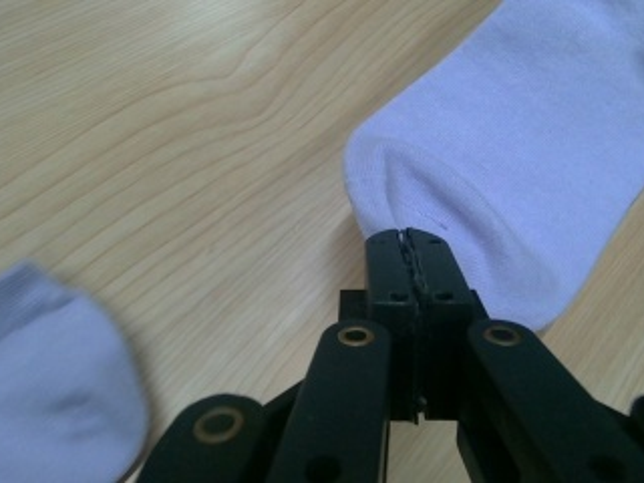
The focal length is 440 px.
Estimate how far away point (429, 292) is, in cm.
8.1
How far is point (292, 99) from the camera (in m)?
0.186
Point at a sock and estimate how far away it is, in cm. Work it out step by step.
Location: (506, 157)
Edges: (459, 48), (639, 190)
Apparent size = √((639 - 459)² + (190 - 48)²) = 229 px
Physical size ≈ 8.0 cm
Depth = focal length · physical size / apparent size = 440 · 8.0 / 229 = 15.4 cm
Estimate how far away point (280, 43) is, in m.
0.198
